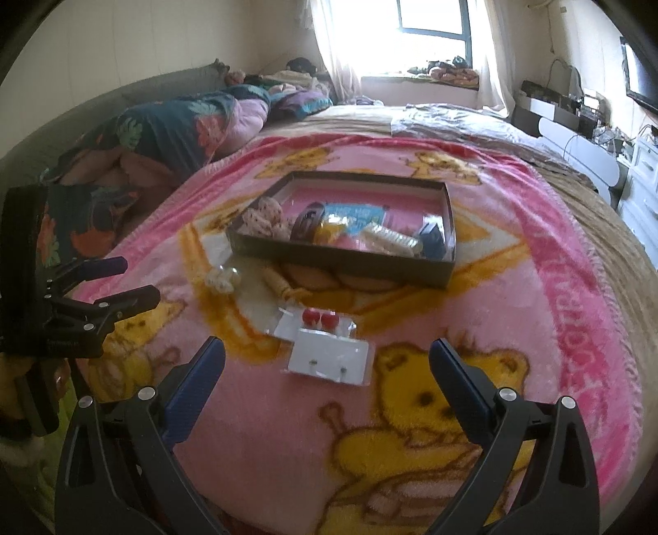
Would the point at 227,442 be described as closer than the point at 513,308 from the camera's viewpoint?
Yes

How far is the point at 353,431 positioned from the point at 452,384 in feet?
0.387

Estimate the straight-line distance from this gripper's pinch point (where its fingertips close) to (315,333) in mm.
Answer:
96

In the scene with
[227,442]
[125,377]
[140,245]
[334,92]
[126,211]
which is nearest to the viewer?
[227,442]

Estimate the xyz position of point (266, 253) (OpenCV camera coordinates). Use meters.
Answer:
(-0.080, -0.022, 0.332)

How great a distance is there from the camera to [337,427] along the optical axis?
17.1 cm

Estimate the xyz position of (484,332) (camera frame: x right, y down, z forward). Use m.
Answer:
(0.161, 0.063, 0.215)

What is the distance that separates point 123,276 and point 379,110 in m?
1.488

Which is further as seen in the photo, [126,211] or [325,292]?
[126,211]

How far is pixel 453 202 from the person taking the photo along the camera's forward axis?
40.6 cm

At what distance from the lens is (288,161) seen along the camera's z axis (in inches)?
25.69

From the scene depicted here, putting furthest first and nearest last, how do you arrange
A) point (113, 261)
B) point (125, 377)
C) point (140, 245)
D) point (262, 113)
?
point (262, 113), point (140, 245), point (125, 377), point (113, 261)

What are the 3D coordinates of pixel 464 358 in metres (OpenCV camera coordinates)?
(0.128, 0.082, 0.200)

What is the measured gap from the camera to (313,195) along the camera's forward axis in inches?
18.37

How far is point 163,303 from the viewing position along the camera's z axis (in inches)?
11.42

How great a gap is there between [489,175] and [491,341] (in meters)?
0.469

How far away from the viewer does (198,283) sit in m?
0.316

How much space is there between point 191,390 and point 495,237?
1.331ft

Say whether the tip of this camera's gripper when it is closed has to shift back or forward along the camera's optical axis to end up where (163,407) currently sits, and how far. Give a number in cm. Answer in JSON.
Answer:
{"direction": "back", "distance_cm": 6.9}

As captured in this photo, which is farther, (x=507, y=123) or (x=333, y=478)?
(x=507, y=123)

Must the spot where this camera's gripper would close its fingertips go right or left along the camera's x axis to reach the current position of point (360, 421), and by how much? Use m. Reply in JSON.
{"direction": "right", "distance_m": 0.026}

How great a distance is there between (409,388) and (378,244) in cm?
16.4

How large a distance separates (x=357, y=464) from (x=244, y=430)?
9.6cm

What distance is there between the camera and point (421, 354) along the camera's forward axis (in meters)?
0.212

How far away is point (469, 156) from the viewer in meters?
0.589

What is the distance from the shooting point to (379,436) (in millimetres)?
162

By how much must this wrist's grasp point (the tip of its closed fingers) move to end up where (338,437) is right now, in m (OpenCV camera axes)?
(0.008, 0.093, 0.036)
